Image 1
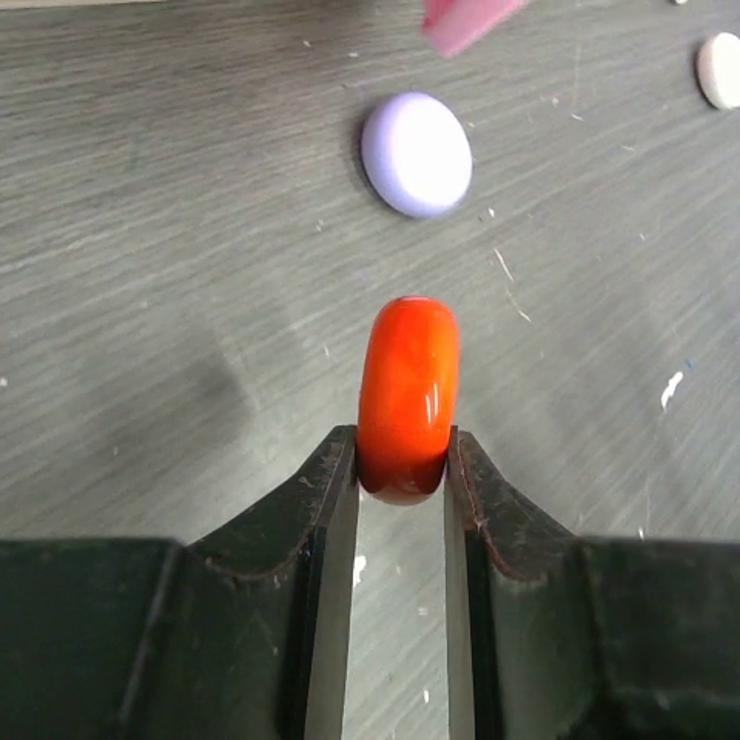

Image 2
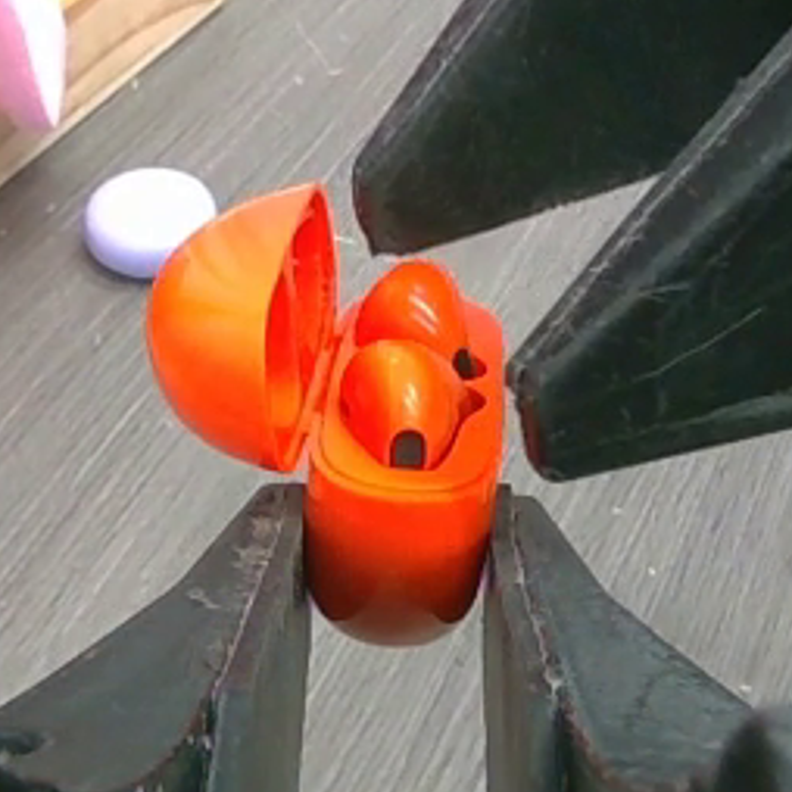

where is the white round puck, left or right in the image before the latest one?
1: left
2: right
2
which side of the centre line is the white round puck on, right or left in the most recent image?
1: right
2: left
2
